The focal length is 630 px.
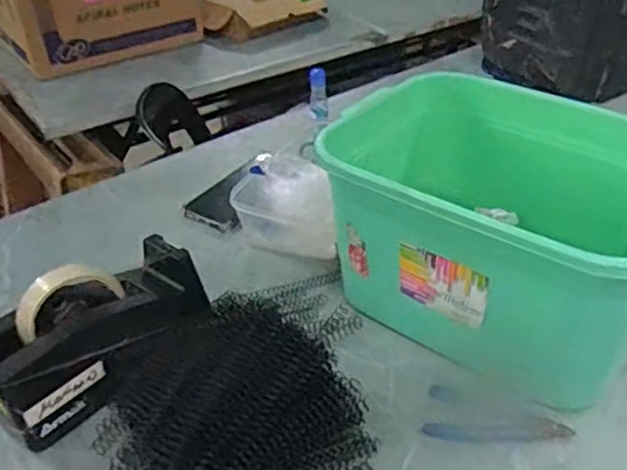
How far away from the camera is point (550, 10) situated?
1.03m

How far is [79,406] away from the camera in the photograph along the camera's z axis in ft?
1.94

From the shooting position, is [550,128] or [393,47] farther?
[393,47]

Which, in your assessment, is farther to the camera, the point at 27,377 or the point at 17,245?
the point at 17,245

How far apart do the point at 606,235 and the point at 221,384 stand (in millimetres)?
431

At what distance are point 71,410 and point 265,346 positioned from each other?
18.8cm

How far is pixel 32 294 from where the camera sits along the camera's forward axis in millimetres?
565

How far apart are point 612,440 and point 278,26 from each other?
165.1 centimetres

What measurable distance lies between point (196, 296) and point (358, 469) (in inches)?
9.33

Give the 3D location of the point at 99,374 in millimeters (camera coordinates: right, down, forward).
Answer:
(-192, 127, 593)

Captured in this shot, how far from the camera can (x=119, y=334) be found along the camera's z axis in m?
0.60

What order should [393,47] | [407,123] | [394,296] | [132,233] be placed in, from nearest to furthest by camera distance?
[394,296]
[407,123]
[132,233]
[393,47]

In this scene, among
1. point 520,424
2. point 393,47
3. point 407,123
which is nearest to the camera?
point 520,424

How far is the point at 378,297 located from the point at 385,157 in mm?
167

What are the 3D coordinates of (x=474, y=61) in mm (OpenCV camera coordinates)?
(324, -349, 1255)

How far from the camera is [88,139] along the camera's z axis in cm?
156.8

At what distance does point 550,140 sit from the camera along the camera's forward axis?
0.66 m

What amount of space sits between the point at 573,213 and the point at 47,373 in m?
0.54

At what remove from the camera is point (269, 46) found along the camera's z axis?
1896mm

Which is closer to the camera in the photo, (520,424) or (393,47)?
(520,424)

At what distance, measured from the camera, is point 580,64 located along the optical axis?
1.01m

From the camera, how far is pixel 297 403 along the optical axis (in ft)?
1.74

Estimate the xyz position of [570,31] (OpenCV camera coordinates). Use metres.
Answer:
(0.420, -0.333, 1.005)
